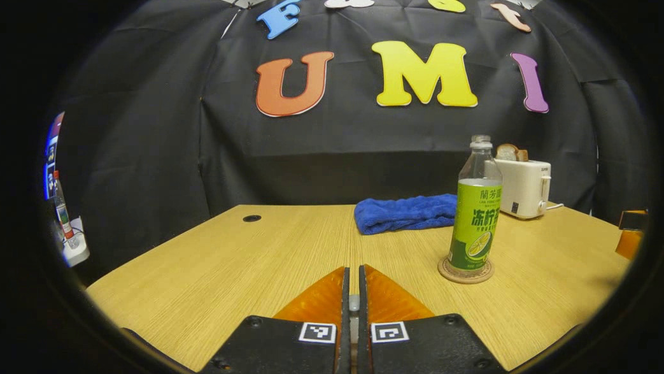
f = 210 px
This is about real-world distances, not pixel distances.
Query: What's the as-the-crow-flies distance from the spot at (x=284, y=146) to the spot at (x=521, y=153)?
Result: 27.4 inches
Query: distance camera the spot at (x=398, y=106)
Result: 21.7 inches
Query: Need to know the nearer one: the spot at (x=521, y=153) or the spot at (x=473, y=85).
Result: the spot at (x=521, y=153)
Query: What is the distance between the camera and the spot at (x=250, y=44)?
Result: 25.0 inches
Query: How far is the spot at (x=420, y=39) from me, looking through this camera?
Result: 19.1 inches
